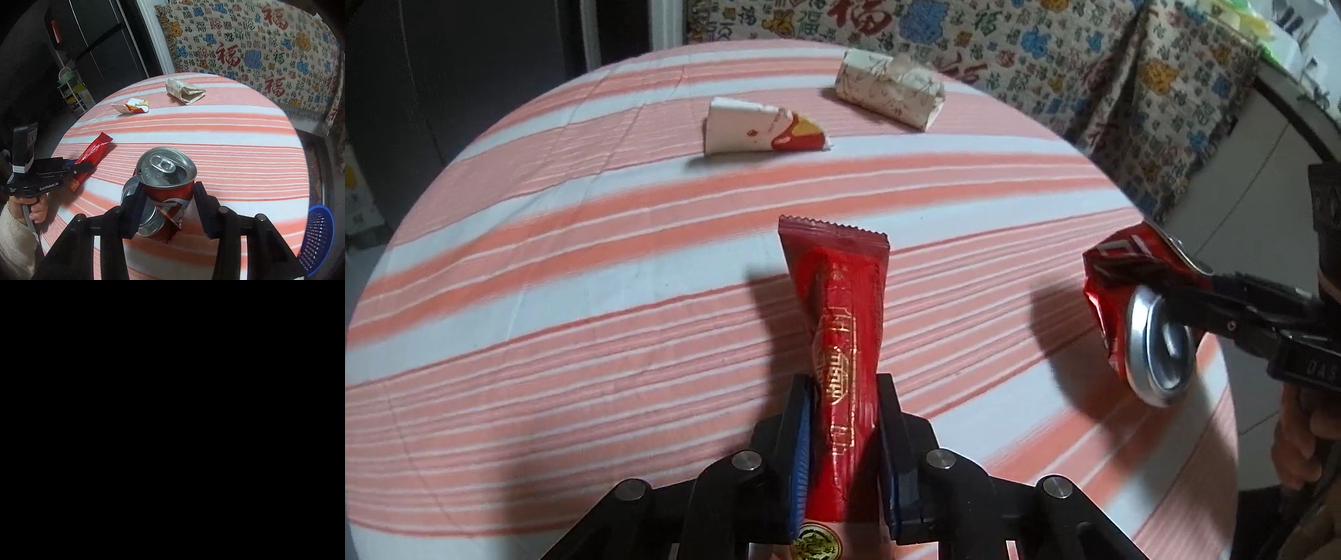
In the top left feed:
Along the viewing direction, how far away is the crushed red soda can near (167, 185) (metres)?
0.093
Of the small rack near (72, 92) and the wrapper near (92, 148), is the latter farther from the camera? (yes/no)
No
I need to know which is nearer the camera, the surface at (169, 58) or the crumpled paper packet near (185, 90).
crumpled paper packet near (185, 90)
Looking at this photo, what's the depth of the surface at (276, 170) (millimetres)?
137
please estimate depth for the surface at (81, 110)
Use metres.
1.734
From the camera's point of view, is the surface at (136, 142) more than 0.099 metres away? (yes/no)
Yes
